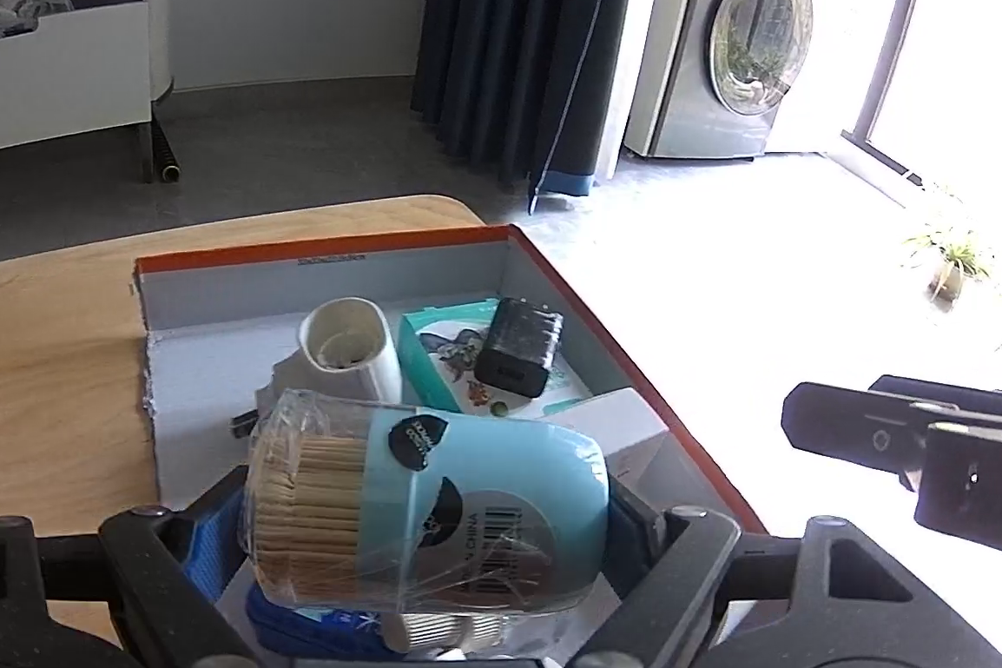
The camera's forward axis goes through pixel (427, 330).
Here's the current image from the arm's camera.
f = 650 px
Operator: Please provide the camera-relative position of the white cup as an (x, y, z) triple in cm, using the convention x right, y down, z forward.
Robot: (-3.1, 0.6, 28.2)
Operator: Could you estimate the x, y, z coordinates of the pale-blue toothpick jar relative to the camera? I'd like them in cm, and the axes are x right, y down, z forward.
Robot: (0.2, 3.1, 10.8)
